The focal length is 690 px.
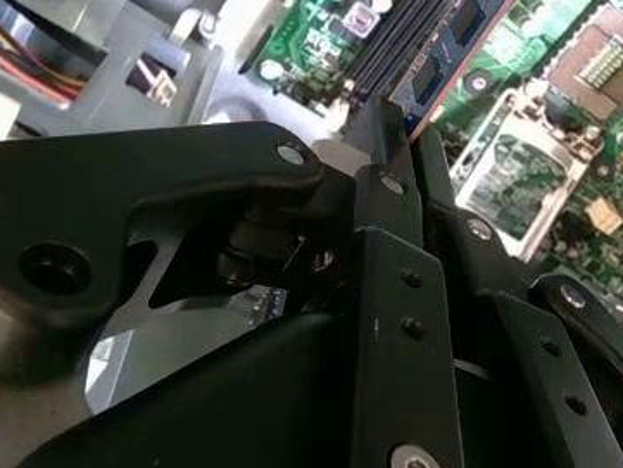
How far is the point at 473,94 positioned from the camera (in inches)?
10.85

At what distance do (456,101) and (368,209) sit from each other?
0.614 feet

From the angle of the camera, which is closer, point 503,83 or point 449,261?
point 449,261

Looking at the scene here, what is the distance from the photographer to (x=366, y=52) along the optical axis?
26.0 cm

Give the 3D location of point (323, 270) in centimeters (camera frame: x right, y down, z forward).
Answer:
(0.2, 0.5, 10.7)

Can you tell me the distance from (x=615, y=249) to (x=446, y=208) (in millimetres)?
235

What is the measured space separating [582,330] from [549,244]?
22.8 cm

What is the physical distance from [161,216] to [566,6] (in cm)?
22.0

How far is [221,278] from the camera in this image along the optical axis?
4.23 inches

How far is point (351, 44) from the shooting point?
263mm

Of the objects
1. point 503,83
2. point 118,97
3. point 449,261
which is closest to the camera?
point 449,261

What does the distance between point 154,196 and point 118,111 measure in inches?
5.02

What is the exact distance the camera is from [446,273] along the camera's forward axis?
0.11m

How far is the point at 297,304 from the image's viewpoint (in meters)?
0.11

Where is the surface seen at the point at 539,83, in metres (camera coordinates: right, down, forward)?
(0.094, -0.062, 0.272)

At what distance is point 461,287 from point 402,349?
1.29 inches

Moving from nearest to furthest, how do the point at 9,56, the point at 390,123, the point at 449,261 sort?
the point at 449,261 < the point at 390,123 < the point at 9,56

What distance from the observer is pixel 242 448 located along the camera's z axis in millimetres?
68

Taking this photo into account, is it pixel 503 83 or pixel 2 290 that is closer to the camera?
pixel 2 290

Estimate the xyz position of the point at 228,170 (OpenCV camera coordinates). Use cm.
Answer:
(-1.2, -0.9, 9.8)

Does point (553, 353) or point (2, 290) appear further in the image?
point (553, 353)

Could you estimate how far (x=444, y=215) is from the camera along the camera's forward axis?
0.12 metres

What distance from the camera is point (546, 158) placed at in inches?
11.59
